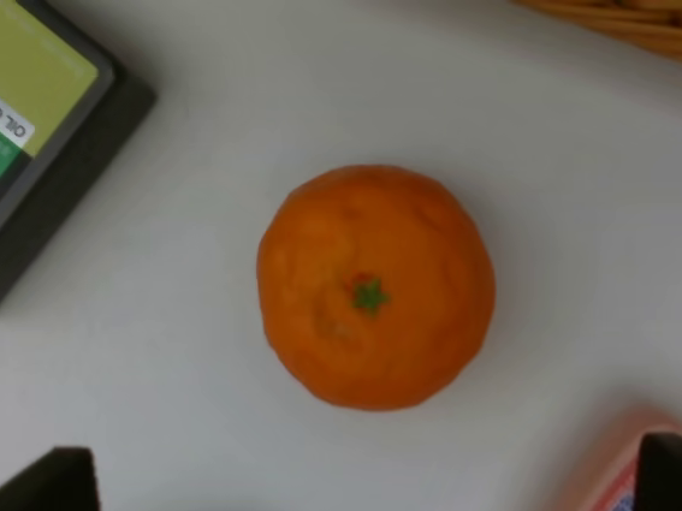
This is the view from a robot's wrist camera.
The gap from the gripper tips to the pump bottle @ (18,134) is around 16 cm.
The gap from the gripper tips to the orange @ (375,287) is around 8 cm.
